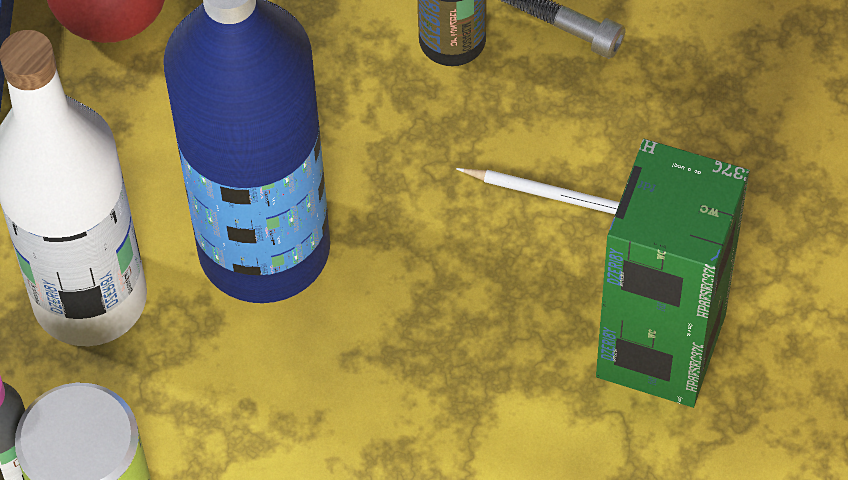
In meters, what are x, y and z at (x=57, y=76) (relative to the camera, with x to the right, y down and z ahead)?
(-0.210, -0.094, 1.676)

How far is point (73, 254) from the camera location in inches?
70.46

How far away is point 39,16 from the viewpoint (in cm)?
202.1

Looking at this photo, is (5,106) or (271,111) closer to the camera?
(271,111)

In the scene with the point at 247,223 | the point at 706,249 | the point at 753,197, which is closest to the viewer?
the point at 706,249

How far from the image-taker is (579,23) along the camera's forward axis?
6.521ft

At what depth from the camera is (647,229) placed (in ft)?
5.623

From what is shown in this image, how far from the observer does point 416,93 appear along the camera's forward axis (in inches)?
78.22

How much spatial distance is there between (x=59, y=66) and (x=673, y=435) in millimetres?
494

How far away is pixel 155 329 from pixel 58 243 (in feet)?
0.491

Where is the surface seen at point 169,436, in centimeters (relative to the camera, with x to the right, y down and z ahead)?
(-16.2, 12.5, 187.0)

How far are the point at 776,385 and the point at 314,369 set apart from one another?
297 mm

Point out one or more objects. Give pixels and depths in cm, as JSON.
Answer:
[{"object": "bottle", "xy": [66, 203], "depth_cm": 173.6}, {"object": "pen", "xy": [544, 190], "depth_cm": 194.1}]

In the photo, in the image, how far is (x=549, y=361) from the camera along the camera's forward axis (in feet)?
6.202

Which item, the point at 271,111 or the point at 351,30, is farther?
the point at 351,30

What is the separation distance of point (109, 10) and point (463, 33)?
23.7 centimetres

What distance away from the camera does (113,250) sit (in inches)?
71.37

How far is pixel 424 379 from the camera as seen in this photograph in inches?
74.25
